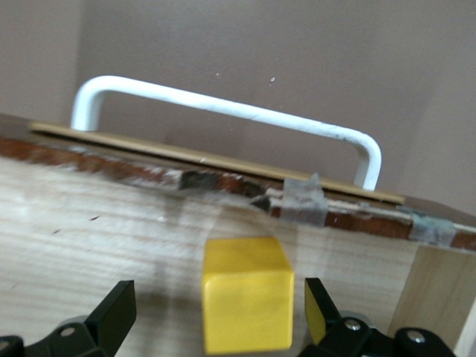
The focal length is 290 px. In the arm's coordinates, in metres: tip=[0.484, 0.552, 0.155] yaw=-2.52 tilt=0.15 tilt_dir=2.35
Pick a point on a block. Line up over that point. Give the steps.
Block: pixel (247, 303)
Spot straight below the gripper: (220, 284)
Error right in the image ~ 0.014 m
Error up in the image ~ 0.002 m
Image right, in the arm's axes = (cos(yaw), sin(yaw)) = (cos(-2.52), sin(-2.52)) = (-0.813, -0.582)
Image up, in the arm's axes = (-sin(yaw), cos(yaw)) = (0.582, -0.813)
Move = error right * image right + error up * image up = 0.014 * (-0.813, -0.582) + 0.002 * (0.582, -0.813) = (-0.010, -0.010) m
New position = tip + move = (0.484, 0.552) + (-0.010, -0.010) = (0.474, 0.542) m
Length of the move = sqrt((-0.010)**2 + (-0.010)**2) = 0.014 m
Lined up to begin with (within 0.02 m)? 0.014 < 0.02, so yes
